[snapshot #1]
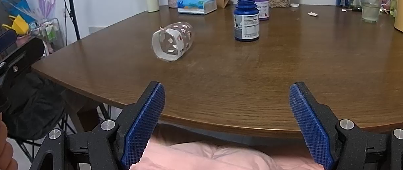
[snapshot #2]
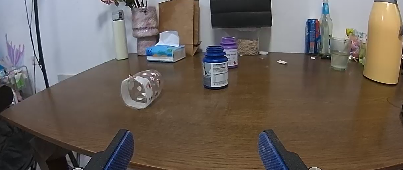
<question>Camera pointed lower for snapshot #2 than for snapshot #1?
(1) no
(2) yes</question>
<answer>(1) no</answer>
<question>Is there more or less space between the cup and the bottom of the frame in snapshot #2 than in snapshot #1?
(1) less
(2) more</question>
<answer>(1) less</answer>
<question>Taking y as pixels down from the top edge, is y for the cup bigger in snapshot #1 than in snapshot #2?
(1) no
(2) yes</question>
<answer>(1) no</answer>
